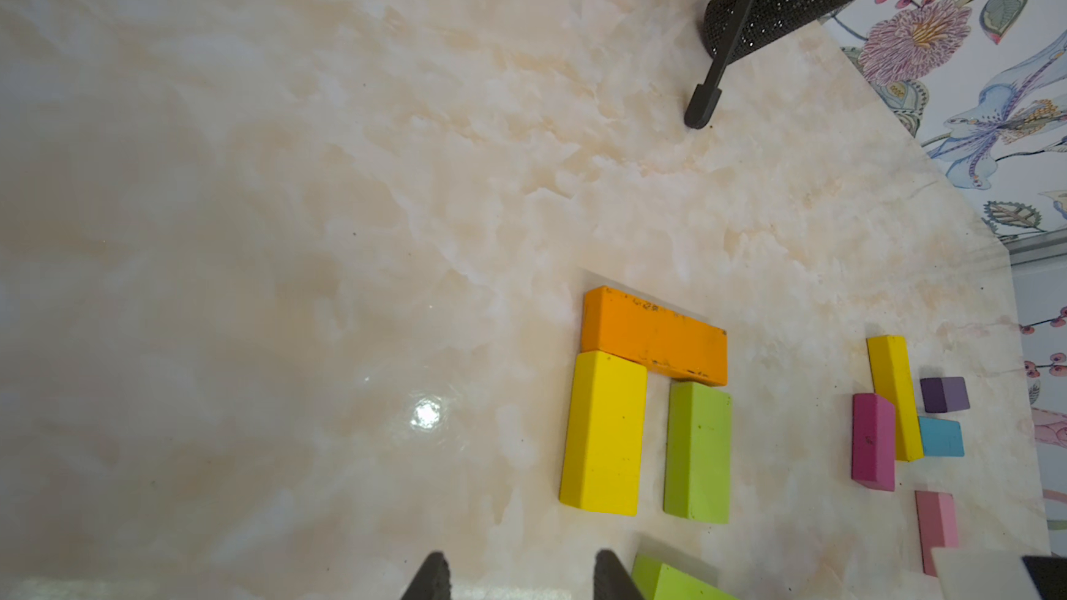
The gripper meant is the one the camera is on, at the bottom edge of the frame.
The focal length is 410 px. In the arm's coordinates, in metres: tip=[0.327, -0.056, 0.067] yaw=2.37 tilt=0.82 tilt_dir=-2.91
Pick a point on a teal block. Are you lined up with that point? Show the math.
Teal block: at (940, 438)
Where the gripper would land if lowered straight down: (441, 526)
Gap right in the picture: about 0.428 m
Gap up in the picture: about 0.024 m
Picture right, in the arm's axes = (cos(yaw), sin(yaw)) = (cos(2.37), sin(2.37)) = (-0.717, 0.697)
Picture up, in the arm's axes = (-sin(yaw), cos(yaw)) = (-0.697, -0.717)
Move = gap right * picture right + gap up * picture up = 0.428 * (-0.717, 0.697) + 0.024 * (-0.697, -0.717) = (-0.324, 0.281) m
Target = tip + move = (0.327, -0.056) + (-0.324, 0.281) = (0.003, 0.225) m
Length of the move = sqrt((-0.324)^2 + 0.281^2) = 0.429 m
Lined up (within 0.02 m)? 0.429 >= 0.02, so no
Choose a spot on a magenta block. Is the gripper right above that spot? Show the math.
Magenta block: at (872, 442)
Where the gripper would land if lowered straight down: (441, 526)
Gap right in the picture: about 0.307 m
Gap up in the picture: about 0.023 m
Picture right, in the arm's axes = (cos(yaw), sin(yaw)) = (cos(2.37), sin(2.37)) = (-0.717, 0.697)
Picture up, in the arm's axes = (-sin(yaw), cos(yaw)) = (-0.697, -0.717)
Move = gap right * picture right + gap up * picture up = 0.307 * (-0.717, 0.697) + 0.023 * (-0.697, -0.717) = (-0.236, 0.197) m
Target = tip + move = (0.327, -0.056) + (-0.236, 0.197) = (0.091, 0.141) m
Length of the move = sqrt((-0.236)^2 + 0.197^2) = 0.307 m
Lined up (within 0.02 m)? 0.307 >= 0.02, so no
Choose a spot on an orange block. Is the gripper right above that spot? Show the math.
Orange block: at (653, 335)
Where the gripper would land if lowered straight down: (441, 526)
Gap right in the picture: about 0.093 m
Gap up in the picture: about 0.072 m
Picture right, in the arm's axes = (cos(yaw), sin(yaw)) = (cos(2.37), sin(2.37)) = (-0.717, 0.697)
Picture up, in the arm's axes = (-sin(yaw), cos(yaw)) = (-0.697, -0.717)
Move = gap right * picture right + gap up * picture up = 0.093 * (-0.717, 0.697) + 0.072 * (-0.697, -0.717) = (-0.117, 0.013) m
Target = tip + move = (0.327, -0.056) + (-0.117, 0.013) = (0.210, -0.043) m
Length of the move = sqrt((-0.117)^2 + 0.013^2) = 0.118 m
Lined up (within 0.02 m)? 0.118 >= 0.02, so no
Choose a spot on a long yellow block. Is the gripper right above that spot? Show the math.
Long yellow block: at (894, 398)
Where the gripper would land if lowered straight down: (441, 526)
Gap right in the picture: about 0.353 m
Gap up in the picture: about 0.053 m
Picture right, in the arm's axes = (cos(yaw), sin(yaw)) = (cos(2.37), sin(2.37)) = (-0.717, 0.697)
Picture up, in the arm's axes = (-sin(yaw), cos(yaw)) = (-0.697, -0.717)
Move = gap right * picture right + gap up * picture up = 0.353 * (-0.717, 0.697) + 0.053 * (-0.697, -0.717) = (-0.290, 0.208) m
Target = tip + move = (0.327, -0.056) + (-0.290, 0.208) = (0.037, 0.152) m
Length of the move = sqrt((-0.290)^2 + 0.208^2) = 0.357 m
Lined up (within 0.02 m)? 0.357 >= 0.02, so no
